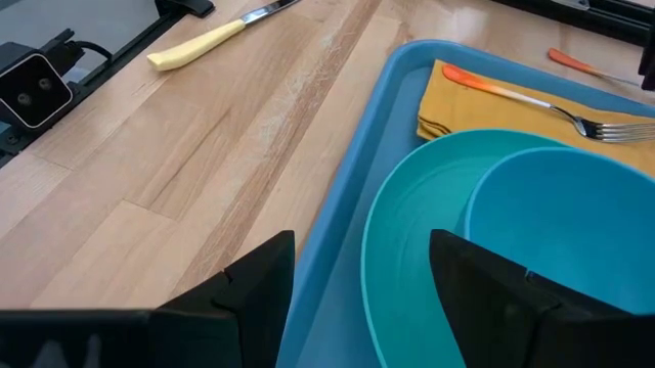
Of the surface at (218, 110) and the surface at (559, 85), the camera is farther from the surface at (559, 85).
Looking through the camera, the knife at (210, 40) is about 326 millimeters away.
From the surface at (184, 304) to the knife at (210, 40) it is 326 millimeters.
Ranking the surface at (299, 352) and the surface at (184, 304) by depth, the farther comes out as the surface at (299, 352).
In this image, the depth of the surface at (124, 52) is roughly 316 millimeters.
